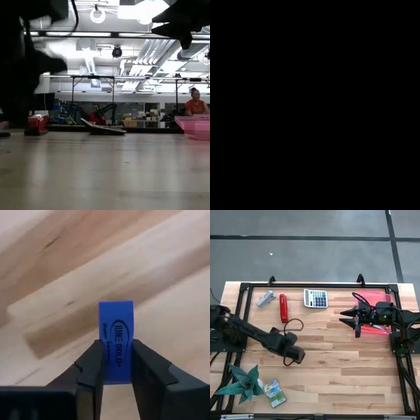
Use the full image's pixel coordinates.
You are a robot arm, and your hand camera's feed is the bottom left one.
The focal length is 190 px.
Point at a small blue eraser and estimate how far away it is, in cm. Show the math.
Pixel: (116, 329)
Edge pixels: (115, 301), (117, 384)
Size in pixels = sqrt((117 - 115)**2 + (384 - 301)**2) = 83 px
Real size ~ 4.2 cm
Depth = focal length * real size / size in pixels = 190 * 4.2 / 83 = 9.6 cm
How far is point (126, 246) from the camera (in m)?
0.13
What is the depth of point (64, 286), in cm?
13.0
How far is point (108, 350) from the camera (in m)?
0.10
